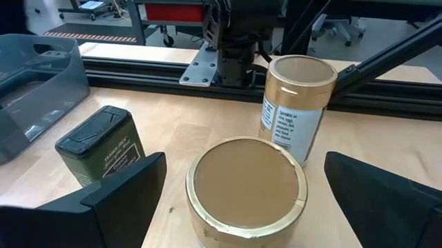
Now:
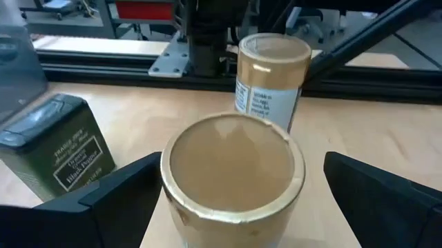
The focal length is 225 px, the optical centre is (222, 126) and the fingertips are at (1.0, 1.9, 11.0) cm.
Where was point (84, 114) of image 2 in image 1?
[128, 125]
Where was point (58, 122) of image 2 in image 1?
[109, 132]
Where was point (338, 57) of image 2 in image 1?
[364, 73]
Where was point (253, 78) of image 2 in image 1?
[280, 98]
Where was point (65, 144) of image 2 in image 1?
[112, 150]
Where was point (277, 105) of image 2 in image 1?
[302, 123]
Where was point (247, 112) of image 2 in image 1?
[272, 129]
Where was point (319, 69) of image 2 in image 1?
[346, 83]
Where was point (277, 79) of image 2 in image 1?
[303, 101]
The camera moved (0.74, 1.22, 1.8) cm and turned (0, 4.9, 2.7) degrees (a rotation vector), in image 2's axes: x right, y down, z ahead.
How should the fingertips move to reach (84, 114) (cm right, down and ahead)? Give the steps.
Same point in image 1: (128, 125)
Lens distortion: small
Without the rotation = (128, 125) rotated by (0, -4.9, -2.7) degrees = (105, 130)
Parallax in x = 105 - 84 = 21 px
Pixels from centre = 105 - 222 = -117 px
Depth = (focal length · move right - pixels from centre · move ahead) / parallax = (225 · 0.74 - (-117) · 1.8) / 21 = (166.5 - (-210.6)) / 21 = 377.1 / 21 = 18.0 cm
Right of the camera ≈ -11.2 cm
Down from the camera ≈ -1.0 cm
Offset = (right, down, depth) - fingertips = (-11.2, -1.0, 18.0) - (1.0, 1.9, 11.0) = (-12.2, -2.9, 7.0) cm
Between the fingers? no
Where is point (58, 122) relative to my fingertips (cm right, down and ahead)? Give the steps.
Same point in image 1: (109, 132)
Lens distortion: small
Without the rotation = (109, 132) rotated by (0, -4.9, -2.7) degrees = (84, 138)
Parallax in x = 84 - 58 = 26 px
Pixels from centre = 84 - 222 = -138 px
Depth = (focal length · move right - pixels from centre · move ahead) / parallax = (225 · 0.74 - (-138) · 1.8) / 26 = (166.5 - (-248.4)) / 26 = 414.9 / 26 = 16.0 cm
Right of the camera ≈ -11.9 cm
Down from the camera ≈ -0.3 cm
Offset = (right, down, depth) - fingertips = (-11.9, -0.3, 16.0) - (1.0, 1.9, 11.0) = (-12.9, -2.2, 5.0) cm
Between the fingers? no
